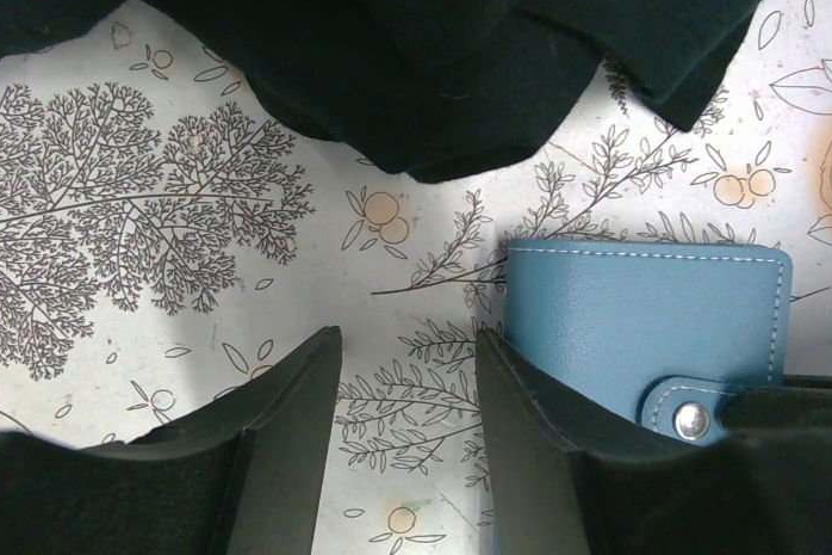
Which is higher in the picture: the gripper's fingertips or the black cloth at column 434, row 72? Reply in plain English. In the picture, the black cloth at column 434, row 72 appears higher than the gripper's fingertips.
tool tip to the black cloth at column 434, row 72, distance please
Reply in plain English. 7.9 cm away.
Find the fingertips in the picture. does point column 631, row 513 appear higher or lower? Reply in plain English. Point column 631, row 513 is lower in the picture.
